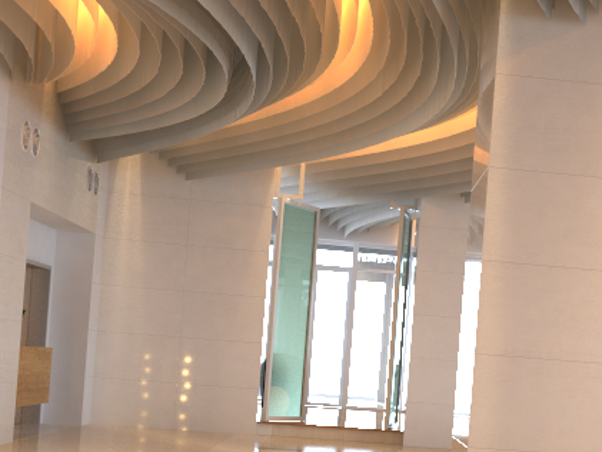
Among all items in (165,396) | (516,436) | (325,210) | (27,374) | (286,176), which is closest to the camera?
(516,436)

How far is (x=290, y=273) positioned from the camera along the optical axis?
18.7 metres

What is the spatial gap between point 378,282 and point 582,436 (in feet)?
57.2

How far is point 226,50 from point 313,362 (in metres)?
15.1

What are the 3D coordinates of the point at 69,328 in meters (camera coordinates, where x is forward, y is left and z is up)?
(17.79, 3.09, -1.41)

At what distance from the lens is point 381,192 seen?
18.4 metres

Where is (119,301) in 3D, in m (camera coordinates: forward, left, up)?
(18.39, 2.51, -1.07)

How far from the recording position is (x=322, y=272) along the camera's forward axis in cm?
2575

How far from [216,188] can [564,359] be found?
35.1 feet

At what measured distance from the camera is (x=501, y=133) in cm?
849

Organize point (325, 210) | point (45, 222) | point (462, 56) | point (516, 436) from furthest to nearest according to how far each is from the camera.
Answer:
point (325, 210) → point (45, 222) → point (462, 56) → point (516, 436)

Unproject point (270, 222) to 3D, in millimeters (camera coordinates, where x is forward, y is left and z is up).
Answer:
(18433, 409, 39)

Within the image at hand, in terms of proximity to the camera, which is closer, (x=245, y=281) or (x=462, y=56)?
(x=462, y=56)

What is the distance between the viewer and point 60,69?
46.5 ft

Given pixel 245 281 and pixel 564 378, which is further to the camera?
pixel 245 281

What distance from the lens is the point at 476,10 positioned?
9.62 metres

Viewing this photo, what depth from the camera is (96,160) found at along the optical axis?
1772 centimetres

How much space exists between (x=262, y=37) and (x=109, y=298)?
8.70 meters

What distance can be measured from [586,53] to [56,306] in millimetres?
10885

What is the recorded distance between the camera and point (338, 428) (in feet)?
59.4

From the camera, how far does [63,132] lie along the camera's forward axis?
15791 millimetres

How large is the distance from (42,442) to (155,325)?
13.8 feet

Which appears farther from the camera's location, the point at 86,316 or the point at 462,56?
the point at 86,316
